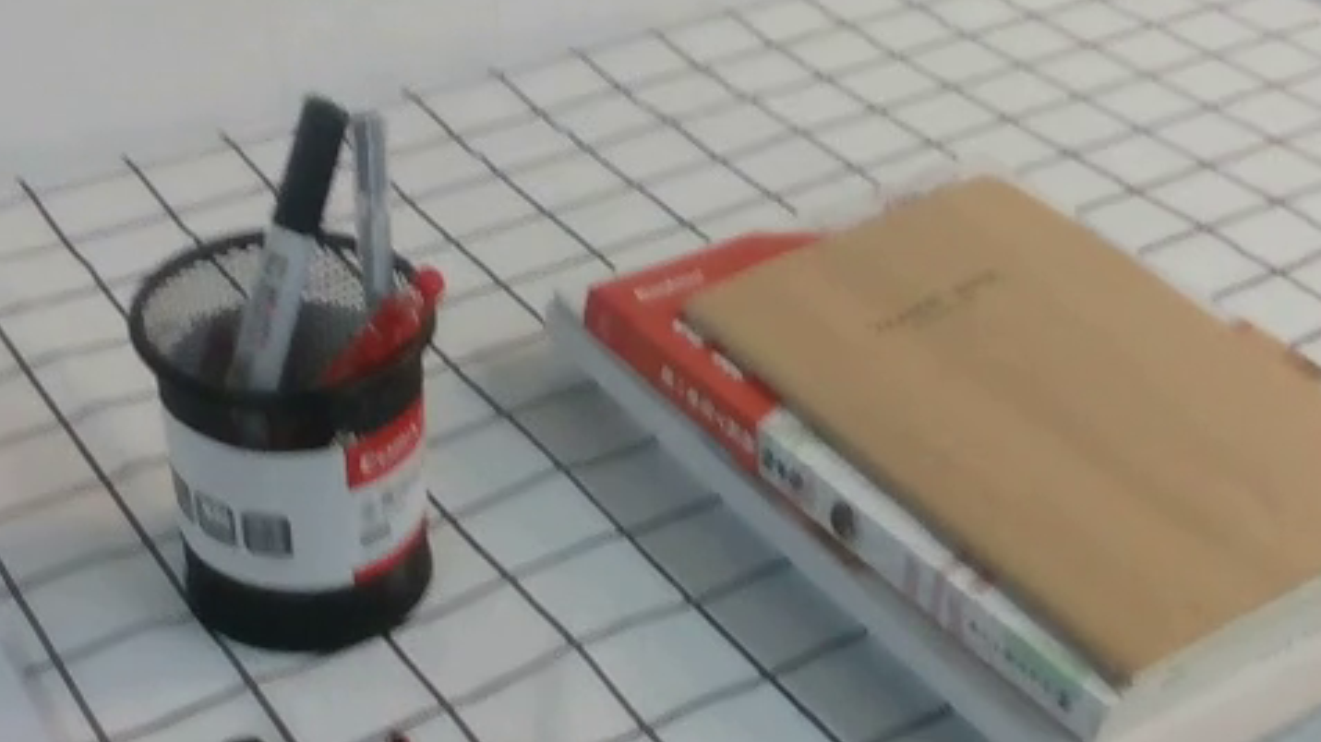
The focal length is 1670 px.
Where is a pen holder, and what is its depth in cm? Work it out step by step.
Position in the image: (297, 483)
Opposite edges: (167, 441), (422, 441)
Size in pixels = 422 - 167 = 255 px
Physical size ~ 7.5 cm
Distance = focal length * physical size / size in pixels = 1670 * 7.5 / 255 = 49.1 cm
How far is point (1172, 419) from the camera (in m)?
0.514
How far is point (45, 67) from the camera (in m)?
0.732
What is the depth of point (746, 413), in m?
0.533
